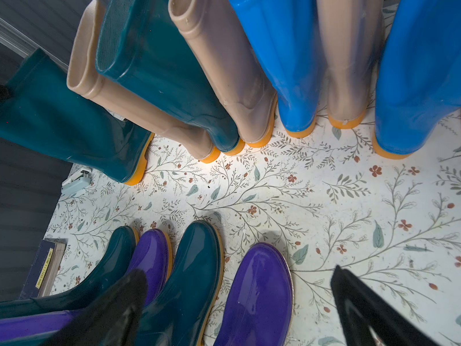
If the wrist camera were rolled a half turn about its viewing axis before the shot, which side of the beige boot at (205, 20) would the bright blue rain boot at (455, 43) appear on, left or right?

left

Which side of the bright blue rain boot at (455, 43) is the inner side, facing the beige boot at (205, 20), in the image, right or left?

left

